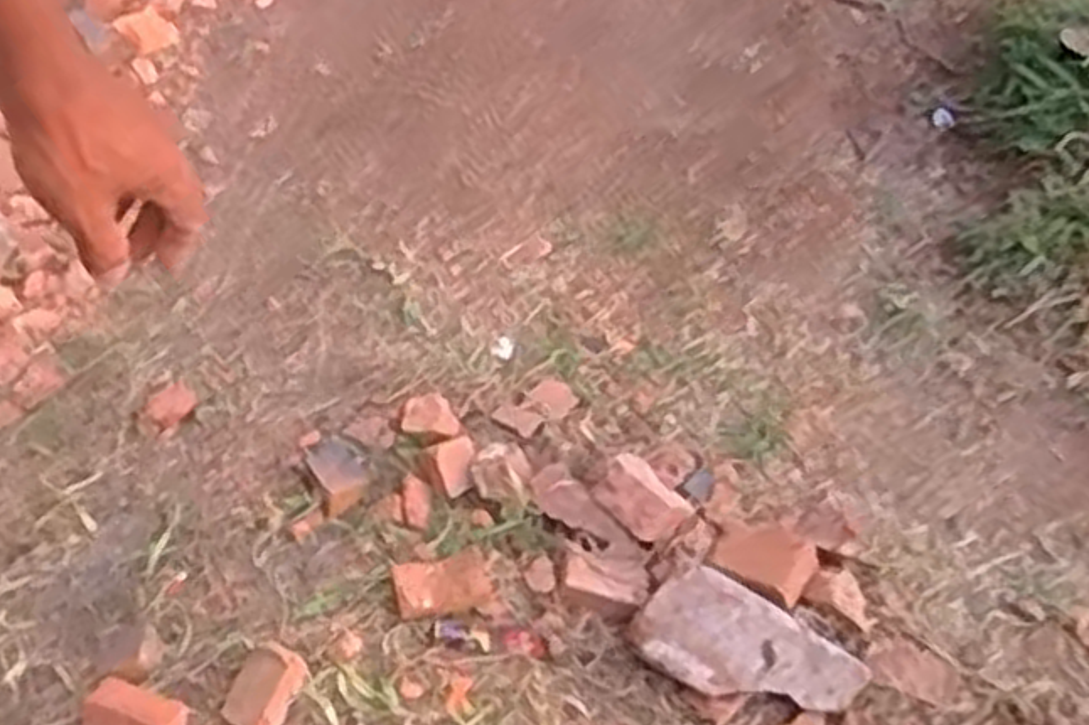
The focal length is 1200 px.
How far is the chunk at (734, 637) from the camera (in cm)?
102.5
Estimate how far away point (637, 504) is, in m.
1.06
